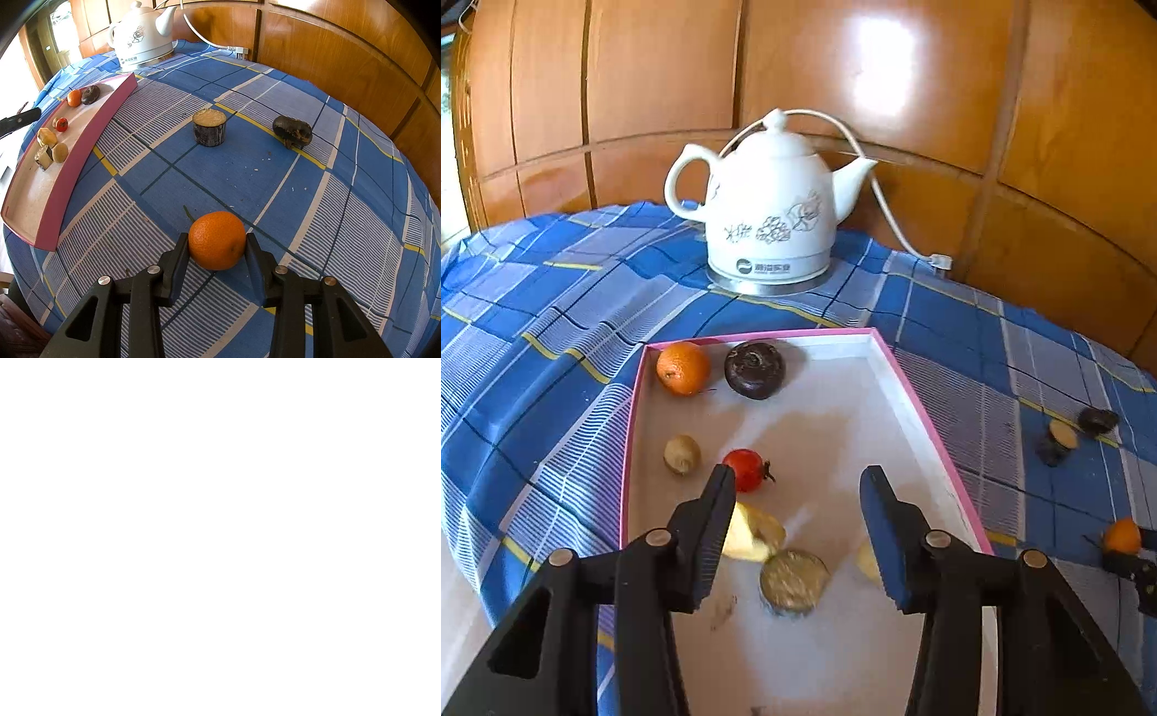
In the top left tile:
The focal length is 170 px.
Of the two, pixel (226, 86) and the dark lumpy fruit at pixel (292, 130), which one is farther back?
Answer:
pixel (226, 86)
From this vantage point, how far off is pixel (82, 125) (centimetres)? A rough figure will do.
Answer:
19 centimetres
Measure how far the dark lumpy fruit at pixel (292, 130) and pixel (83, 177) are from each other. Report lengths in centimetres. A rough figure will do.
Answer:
23 centimetres
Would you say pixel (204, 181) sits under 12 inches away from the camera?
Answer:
yes
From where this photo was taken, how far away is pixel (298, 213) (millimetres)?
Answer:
142 millimetres
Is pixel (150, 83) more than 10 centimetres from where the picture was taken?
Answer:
yes
